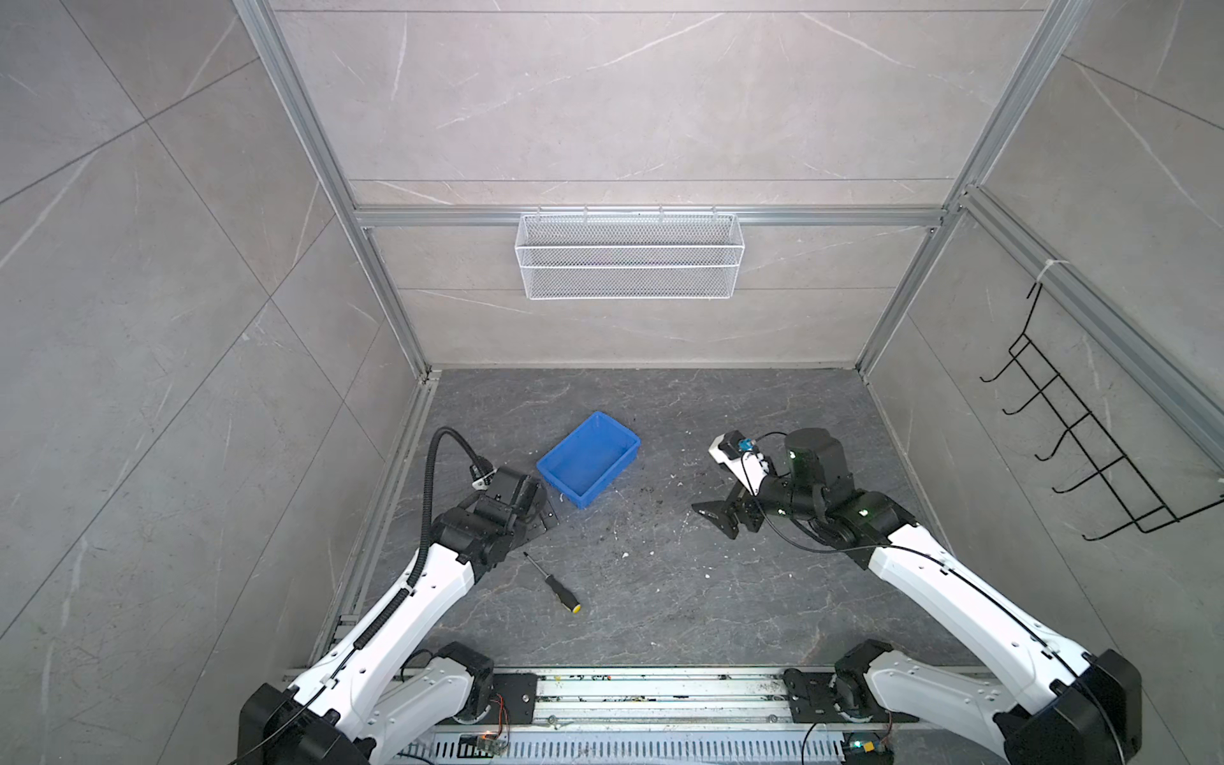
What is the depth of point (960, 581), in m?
0.47
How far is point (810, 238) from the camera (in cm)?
99.6
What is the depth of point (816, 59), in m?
0.75
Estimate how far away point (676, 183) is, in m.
0.90
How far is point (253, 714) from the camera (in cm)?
38.9
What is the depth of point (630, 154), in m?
0.86
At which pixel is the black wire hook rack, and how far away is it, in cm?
(1133, 520), 60.8 cm
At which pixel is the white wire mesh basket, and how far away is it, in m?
(555, 264), 0.959 m
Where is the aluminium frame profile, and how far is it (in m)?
(259, 17), 0.689 m
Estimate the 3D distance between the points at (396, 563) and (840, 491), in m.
0.80
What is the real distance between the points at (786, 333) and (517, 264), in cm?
69.9
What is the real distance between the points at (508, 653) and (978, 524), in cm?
91.4
